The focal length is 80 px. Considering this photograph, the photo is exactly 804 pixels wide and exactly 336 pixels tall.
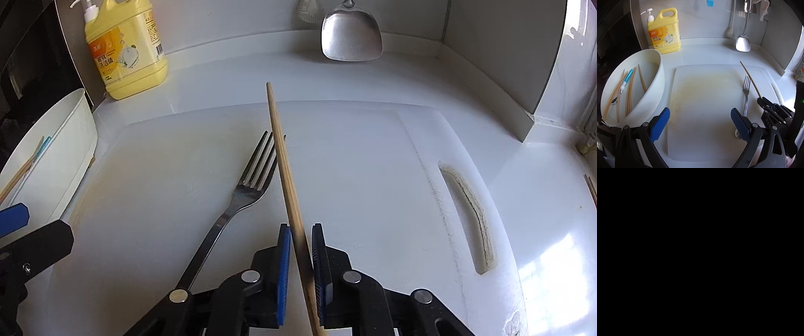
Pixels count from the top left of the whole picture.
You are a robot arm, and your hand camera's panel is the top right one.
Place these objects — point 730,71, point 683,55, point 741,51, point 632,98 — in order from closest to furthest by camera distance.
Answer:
point 632,98
point 730,71
point 683,55
point 741,51

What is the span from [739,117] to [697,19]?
42.0 centimetres

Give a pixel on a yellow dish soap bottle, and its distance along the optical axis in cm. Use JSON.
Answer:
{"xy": [664, 33], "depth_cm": 25.1}

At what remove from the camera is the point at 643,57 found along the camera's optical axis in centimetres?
24.4

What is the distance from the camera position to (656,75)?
0.465ft

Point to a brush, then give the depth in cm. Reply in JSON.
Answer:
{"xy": [730, 30], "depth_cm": 32.5}

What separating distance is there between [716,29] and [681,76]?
1.064 feet

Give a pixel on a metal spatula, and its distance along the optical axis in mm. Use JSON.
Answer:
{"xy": [743, 42], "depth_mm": 317}

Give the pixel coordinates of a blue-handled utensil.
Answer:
[627,80]

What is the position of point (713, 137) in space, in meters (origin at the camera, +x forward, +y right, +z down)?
(0.135, 0.027, 0.102)

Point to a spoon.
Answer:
(614,100)

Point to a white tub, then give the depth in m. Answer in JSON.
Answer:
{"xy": [657, 90], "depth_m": 0.155}

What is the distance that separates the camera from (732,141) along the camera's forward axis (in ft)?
0.413

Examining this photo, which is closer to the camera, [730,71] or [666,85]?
[666,85]

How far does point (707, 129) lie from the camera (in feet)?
0.474

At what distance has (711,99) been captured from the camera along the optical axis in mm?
185

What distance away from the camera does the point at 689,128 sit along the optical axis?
0.146 metres

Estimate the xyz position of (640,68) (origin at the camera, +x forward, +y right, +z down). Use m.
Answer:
(0.243, -0.236, -0.071)

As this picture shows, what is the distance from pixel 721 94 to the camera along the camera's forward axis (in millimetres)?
193

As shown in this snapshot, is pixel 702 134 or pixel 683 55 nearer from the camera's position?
pixel 702 134

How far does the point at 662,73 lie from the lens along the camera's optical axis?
0.172 metres

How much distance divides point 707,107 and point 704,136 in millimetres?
64

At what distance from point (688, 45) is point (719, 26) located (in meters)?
0.199
